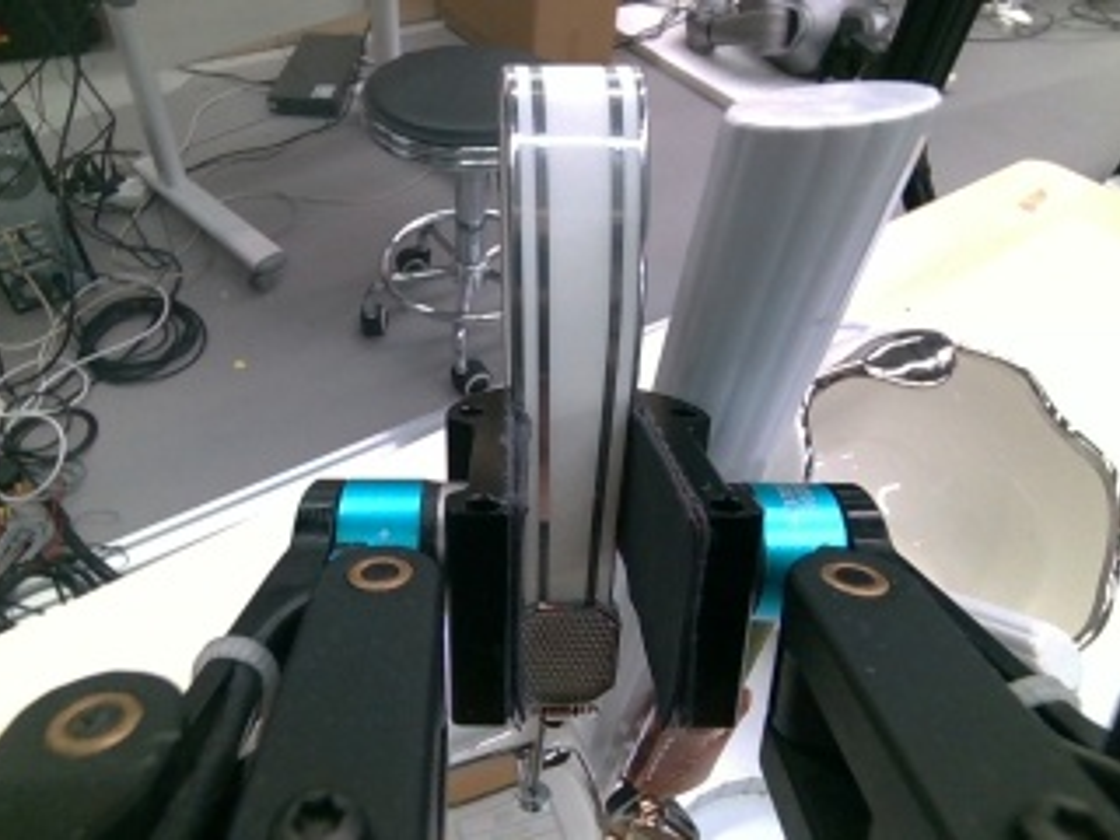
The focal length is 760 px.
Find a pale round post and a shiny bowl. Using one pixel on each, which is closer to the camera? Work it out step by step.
Pale round post: at (785, 264), depth ~ 8.2 cm
Shiny bowl: at (964, 474), depth ~ 30.3 cm
Comparison: 8.2 < 30.3
Closer to the camera: pale round post
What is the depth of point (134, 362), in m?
1.320
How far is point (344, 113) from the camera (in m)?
1.963
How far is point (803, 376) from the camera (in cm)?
9.4
